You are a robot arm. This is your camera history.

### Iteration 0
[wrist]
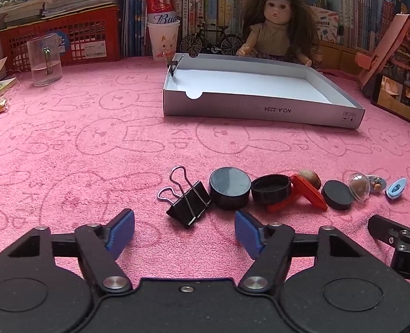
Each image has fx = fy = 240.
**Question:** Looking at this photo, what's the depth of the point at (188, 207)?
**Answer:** roughly 17.0 centimetres

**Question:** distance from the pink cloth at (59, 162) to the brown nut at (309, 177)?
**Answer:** roughly 24.1 centimetres

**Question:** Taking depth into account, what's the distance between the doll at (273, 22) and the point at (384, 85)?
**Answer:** roughly 30.1 centimetres


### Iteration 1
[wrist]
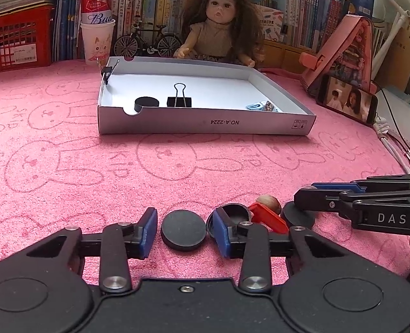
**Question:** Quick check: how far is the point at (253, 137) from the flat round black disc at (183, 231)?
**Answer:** roughly 18.1 centimetres

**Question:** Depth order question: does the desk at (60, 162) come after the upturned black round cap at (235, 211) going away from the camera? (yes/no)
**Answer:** yes

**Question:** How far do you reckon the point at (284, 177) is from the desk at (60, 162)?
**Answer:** roughly 23.3 centimetres


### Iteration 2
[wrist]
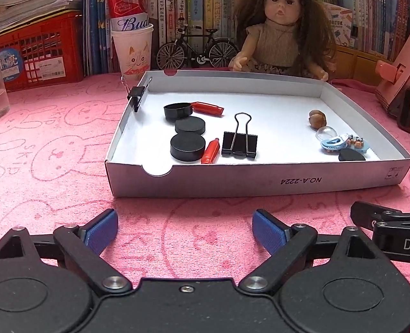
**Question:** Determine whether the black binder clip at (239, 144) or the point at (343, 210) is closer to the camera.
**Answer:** the point at (343, 210)

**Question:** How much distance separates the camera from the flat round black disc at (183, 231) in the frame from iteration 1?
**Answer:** roughly 16.6 centimetres

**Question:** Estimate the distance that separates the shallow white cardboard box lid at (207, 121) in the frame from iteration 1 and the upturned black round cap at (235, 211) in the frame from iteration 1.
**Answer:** roughly 13.6 centimetres

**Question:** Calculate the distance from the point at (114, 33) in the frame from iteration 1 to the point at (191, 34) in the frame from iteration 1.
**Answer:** roughly 18.9 centimetres

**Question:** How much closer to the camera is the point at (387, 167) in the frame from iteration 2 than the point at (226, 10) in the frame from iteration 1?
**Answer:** 25.2 centimetres

